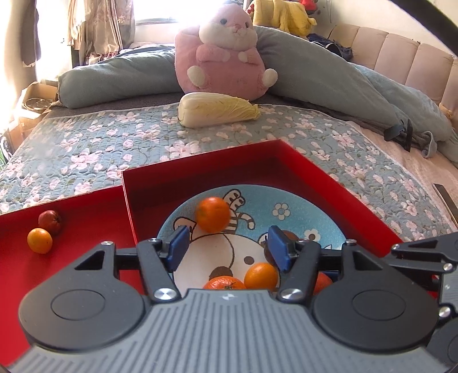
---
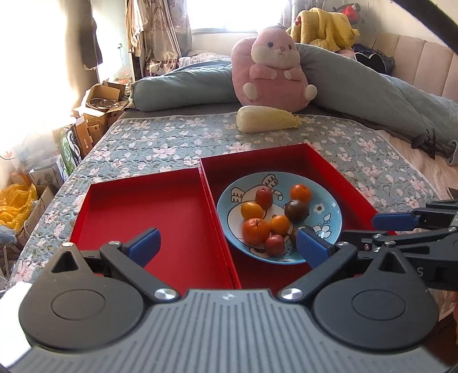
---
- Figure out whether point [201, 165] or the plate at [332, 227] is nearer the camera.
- the plate at [332, 227]
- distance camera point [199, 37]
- 2043 mm
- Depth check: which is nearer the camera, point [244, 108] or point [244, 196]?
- point [244, 196]
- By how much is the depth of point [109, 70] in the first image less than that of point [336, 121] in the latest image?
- 166 mm
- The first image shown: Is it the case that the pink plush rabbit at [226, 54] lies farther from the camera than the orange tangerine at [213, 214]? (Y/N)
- Y
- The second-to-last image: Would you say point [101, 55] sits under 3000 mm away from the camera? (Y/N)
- Y
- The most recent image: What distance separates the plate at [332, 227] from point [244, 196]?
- 164 mm
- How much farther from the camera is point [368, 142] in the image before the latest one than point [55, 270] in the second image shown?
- 448 mm
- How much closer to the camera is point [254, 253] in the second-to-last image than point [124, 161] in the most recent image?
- 290 mm
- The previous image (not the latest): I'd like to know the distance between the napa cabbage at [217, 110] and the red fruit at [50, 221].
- 396 mm
